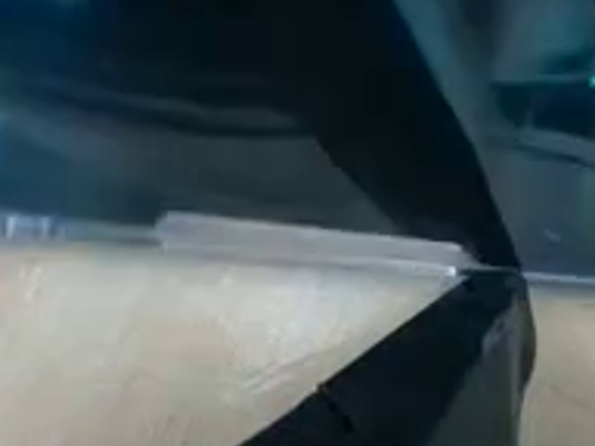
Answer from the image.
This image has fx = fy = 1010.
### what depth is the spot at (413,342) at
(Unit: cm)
8.7 cm

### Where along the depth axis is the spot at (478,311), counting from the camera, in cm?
9.3 cm

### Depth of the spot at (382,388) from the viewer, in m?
0.078 m

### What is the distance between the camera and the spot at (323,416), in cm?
7.4 cm

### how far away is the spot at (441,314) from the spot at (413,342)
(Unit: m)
0.006 m

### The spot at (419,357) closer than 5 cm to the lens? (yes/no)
No

